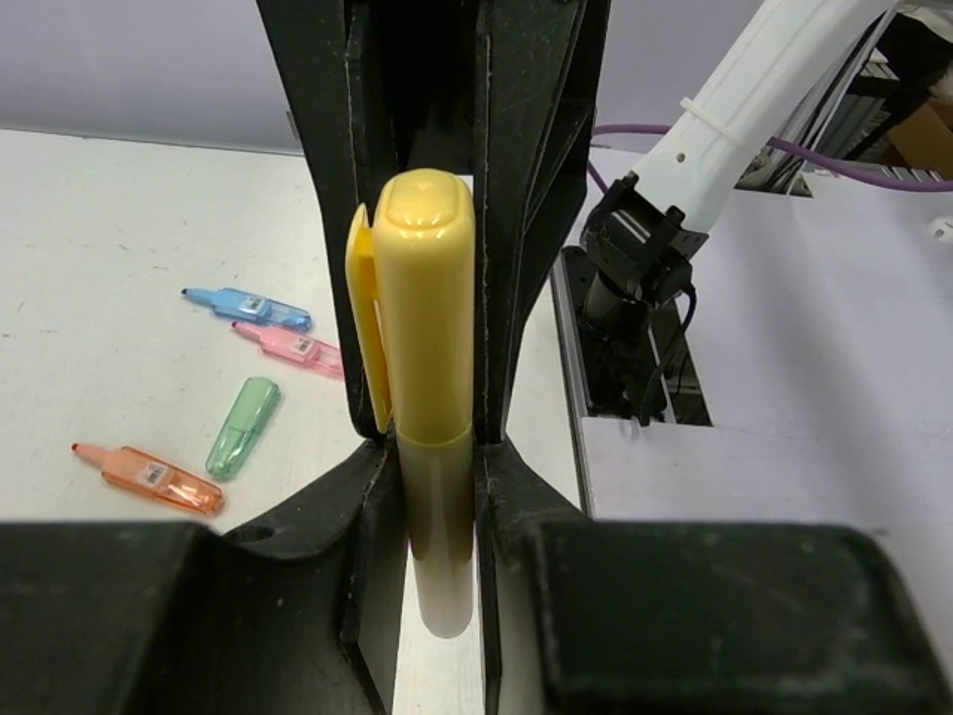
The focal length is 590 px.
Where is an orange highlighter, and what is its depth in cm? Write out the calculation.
Pixel: (130, 469)
Opposite edges: (140, 495), (154, 455)
Size in the image = √((154 − 140)² + (495 − 455)²) = 42 px
Actual size ≈ 2.8 cm
Depth = focal length × actual size ÷ size in the image = 590 × 2.8 ÷ 42 = 39.3 cm
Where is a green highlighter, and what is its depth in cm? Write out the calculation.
Pixel: (259, 395)
Opposite edges: (217, 479), (267, 380)
Size in the image = √((267 − 217)² + (479 − 380)²) = 111 px
Actual size ≈ 8.5 cm
Depth = focal length × actual size ÷ size in the image = 590 × 8.5 ÷ 111 = 45.2 cm
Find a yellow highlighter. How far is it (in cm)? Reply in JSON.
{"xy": [408, 267], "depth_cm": 8.0}
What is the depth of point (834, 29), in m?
0.344
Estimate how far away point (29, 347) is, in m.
0.465
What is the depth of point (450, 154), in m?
0.153
